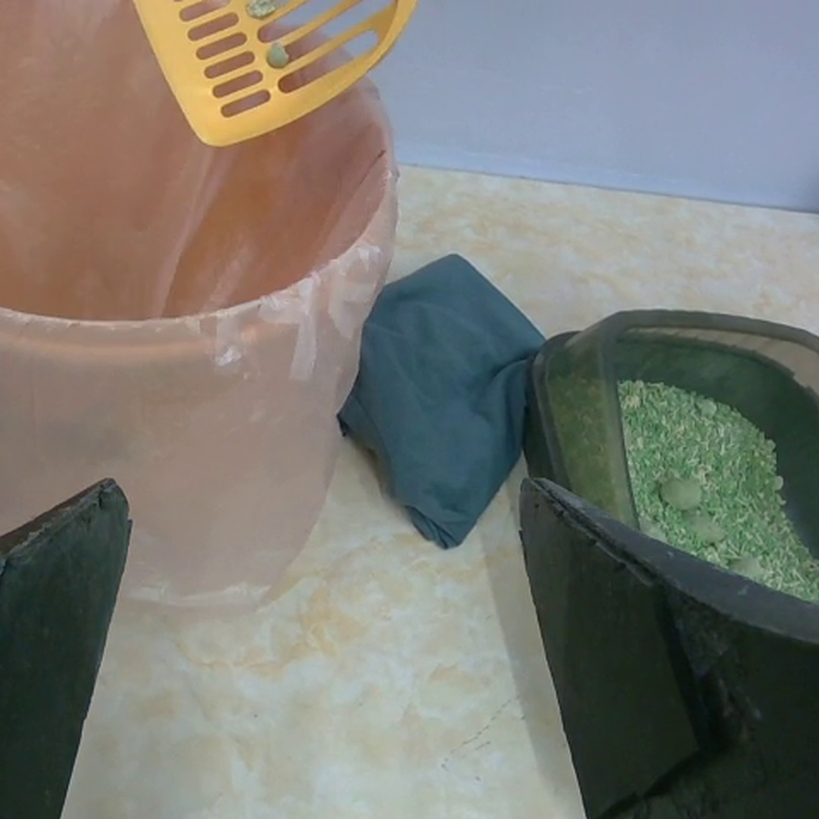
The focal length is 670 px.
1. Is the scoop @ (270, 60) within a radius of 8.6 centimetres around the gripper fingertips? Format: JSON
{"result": false}
